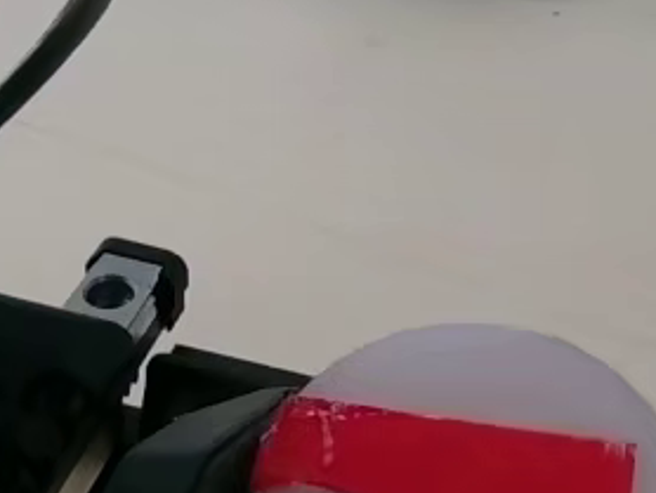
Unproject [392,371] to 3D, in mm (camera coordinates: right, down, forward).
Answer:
(7, 13, 94)

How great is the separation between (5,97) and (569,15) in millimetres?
424

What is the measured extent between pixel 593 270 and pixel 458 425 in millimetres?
285

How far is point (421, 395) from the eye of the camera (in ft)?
0.301

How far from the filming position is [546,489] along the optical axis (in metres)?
0.081

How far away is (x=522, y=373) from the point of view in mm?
92

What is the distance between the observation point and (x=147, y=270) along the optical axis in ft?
0.443

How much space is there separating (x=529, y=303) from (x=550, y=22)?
0.243 metres

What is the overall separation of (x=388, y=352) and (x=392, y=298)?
25.3 cm

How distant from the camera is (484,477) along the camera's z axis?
0.269 ft

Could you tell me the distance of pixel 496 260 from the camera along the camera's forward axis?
1.193 feet

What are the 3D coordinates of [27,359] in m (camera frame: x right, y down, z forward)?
(-0.035, 0.014, 0.116)

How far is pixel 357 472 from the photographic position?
0.276ft

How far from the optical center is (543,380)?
91mm

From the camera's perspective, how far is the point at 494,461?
0.271 feet

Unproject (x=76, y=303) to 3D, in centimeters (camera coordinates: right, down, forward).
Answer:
(-3.2, 0.8, 13.0)
